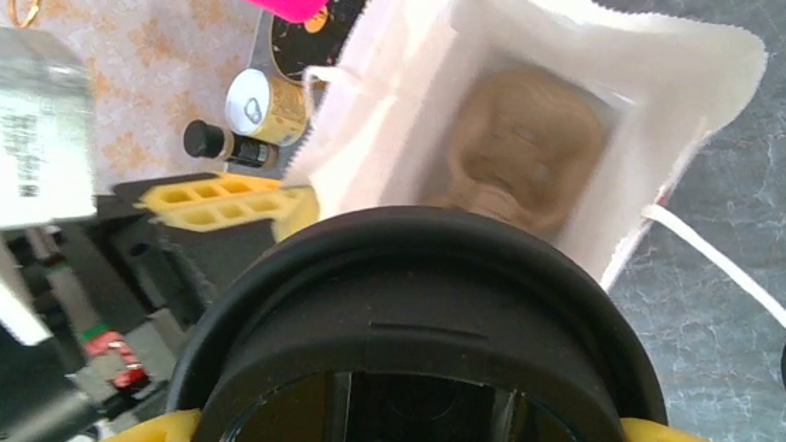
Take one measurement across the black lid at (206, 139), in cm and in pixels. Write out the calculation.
Real size ≈ 4.3 cm
Endpoints: (184, 139), (224, 139)
Size in the image = 224 - 184 = 40 px
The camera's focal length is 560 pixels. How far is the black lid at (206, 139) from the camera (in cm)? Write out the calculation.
Depth = focal length * real size / size in the image = 560 * 4.3 / 40 = 60.2 cm
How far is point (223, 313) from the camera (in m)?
0.089
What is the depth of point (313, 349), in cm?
6.9
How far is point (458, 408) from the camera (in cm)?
8.3
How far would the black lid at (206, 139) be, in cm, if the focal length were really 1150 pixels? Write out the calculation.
Depth = focal length * real size / size in the image = 1150 * 4.3 / 40 = 123.6 cm
